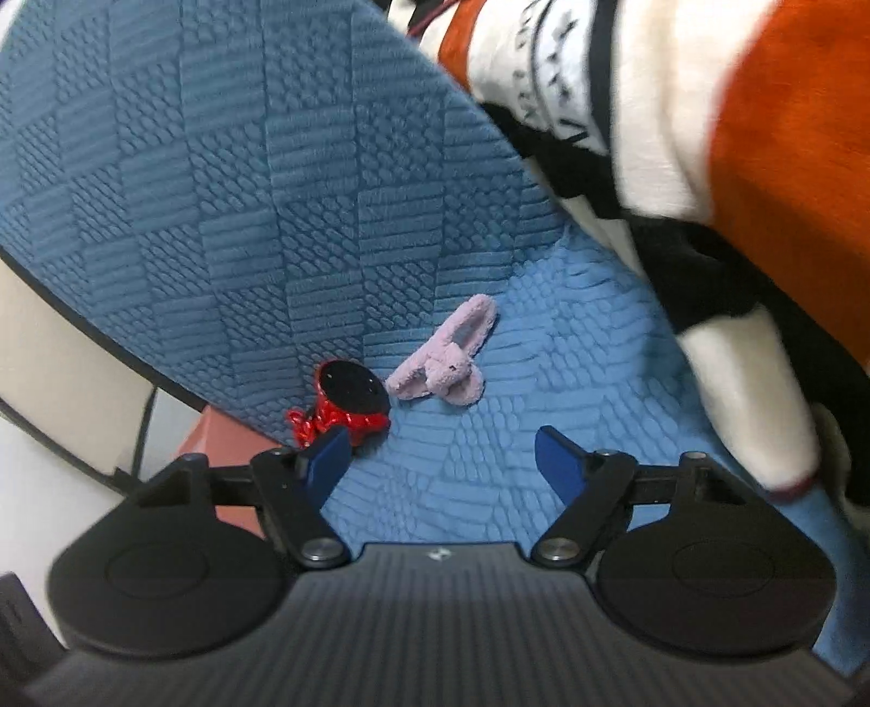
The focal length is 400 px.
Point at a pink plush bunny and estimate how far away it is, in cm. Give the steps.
Location: (442, 369)
Endpoints: (432, 336), (483, 387)
Apparent span = √((483 - 432)² + (387 - 336)²) = 72 px
Physical span ≈ 5.2 cm
Distance = focal length × physical span / apparent span = 400 × 5.2 / 72 = 28.9 cm
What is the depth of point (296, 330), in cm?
30.9
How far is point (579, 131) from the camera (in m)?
0.176
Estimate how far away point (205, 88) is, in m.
0.194
